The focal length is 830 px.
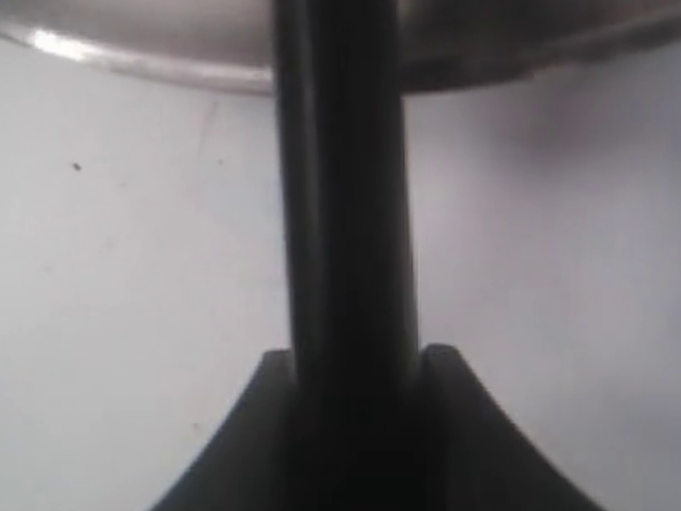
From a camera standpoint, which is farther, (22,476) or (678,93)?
(22,476)

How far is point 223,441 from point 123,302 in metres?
0.071

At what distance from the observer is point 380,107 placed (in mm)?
99

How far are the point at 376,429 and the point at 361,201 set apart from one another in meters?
0.027

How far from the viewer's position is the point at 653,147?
11.9 centimetres

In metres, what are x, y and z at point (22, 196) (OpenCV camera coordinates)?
(-0.057, -0.011, 0.151)

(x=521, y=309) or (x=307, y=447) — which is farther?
(x=521, y=309)

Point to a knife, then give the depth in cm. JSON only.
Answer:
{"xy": [341, 196], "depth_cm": 9.8}

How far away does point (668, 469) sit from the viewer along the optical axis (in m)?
0.142

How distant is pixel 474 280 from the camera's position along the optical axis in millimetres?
135

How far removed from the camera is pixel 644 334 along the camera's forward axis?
0.132 m

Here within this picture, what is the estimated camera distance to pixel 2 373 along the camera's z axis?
0.565 ft

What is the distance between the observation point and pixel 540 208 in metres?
0.127

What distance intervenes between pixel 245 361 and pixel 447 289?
42 mm

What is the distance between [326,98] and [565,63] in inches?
1.50

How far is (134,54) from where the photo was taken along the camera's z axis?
0.131m

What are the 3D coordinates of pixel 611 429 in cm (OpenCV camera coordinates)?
(4.5, 2.9, 14.1)

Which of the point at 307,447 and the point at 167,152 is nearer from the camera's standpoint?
the point at 307,447
